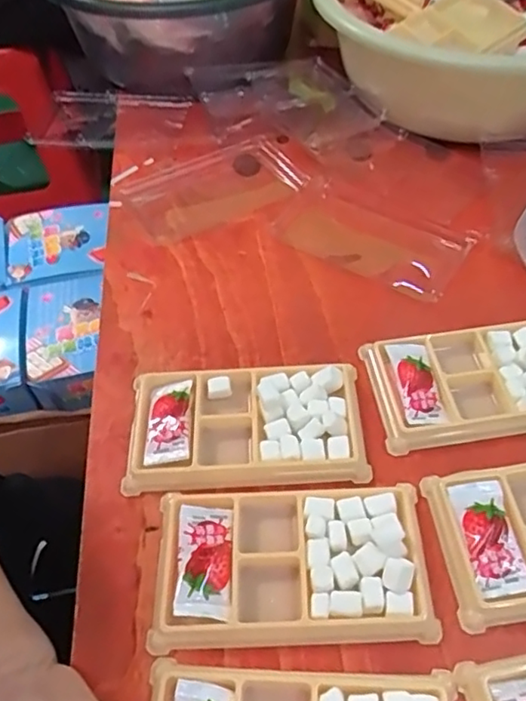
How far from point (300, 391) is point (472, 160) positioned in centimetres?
29.3

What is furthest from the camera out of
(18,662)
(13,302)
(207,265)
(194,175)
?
(13,302)

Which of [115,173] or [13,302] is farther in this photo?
[13,302]

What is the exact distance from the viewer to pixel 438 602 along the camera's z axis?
0.289 meters

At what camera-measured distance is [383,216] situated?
47.6 centimetres

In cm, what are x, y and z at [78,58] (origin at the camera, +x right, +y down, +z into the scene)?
(-39.8, -63.0, 131.1)

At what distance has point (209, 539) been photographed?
12.03 inches

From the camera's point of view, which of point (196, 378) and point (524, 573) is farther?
point (196, 378)

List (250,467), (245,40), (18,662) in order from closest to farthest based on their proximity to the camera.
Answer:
(18,662), (250,467), (245,40)

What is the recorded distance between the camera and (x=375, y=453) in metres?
0.343

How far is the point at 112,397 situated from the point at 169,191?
206 mm

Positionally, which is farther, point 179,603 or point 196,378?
point 196,378

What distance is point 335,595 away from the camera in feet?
0.934

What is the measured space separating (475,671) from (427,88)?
0.413m

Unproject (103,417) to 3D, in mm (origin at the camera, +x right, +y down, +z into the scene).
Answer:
(-98, 41, 366)

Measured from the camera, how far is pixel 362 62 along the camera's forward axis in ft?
1.656

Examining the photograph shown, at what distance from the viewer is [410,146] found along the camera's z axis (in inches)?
20.28

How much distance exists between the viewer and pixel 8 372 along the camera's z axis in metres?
0.727

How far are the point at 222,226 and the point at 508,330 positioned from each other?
0.229 metres

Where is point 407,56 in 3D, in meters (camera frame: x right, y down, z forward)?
(0.108, -0.221, 0.446)

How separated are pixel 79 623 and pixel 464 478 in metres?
0.212

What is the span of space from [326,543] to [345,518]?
17 millimetres

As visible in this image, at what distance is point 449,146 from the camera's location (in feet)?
1.731
